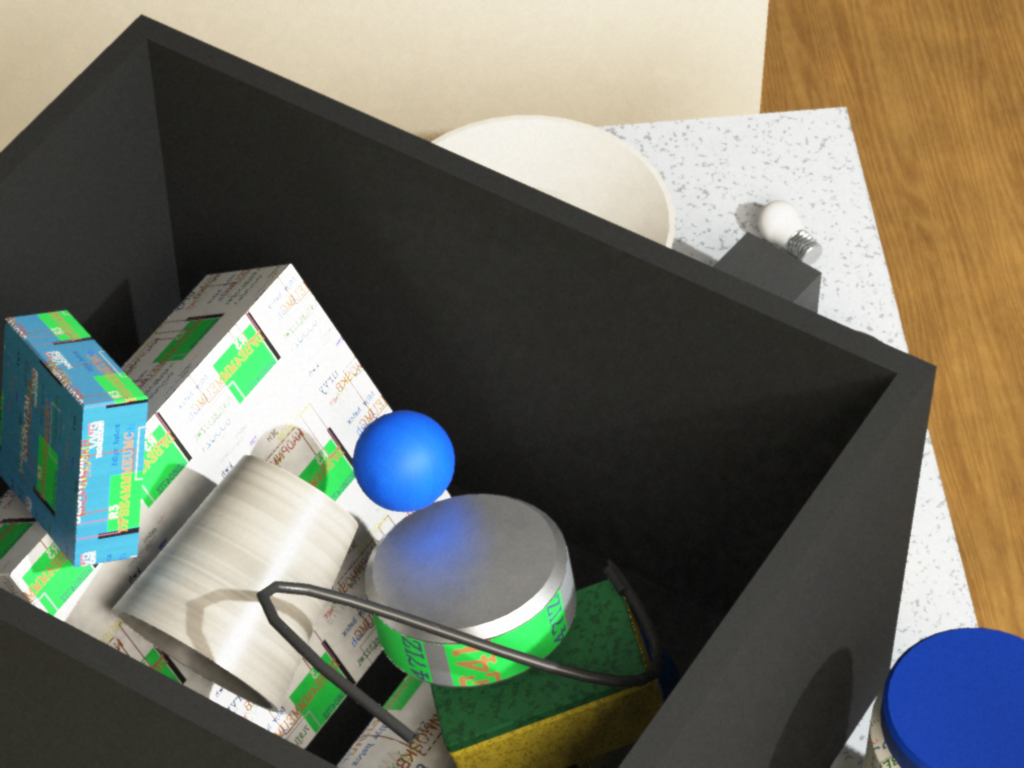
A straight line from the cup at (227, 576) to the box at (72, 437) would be 0.08 m long.
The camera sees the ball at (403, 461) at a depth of 1.27 m.
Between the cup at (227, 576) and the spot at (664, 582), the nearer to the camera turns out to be the cup at (227, 576).
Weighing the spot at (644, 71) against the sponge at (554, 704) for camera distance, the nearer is the sponge at (554, 704).
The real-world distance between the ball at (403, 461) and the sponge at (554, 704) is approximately 0.12 m.
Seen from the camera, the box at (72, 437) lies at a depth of 1.22 m.
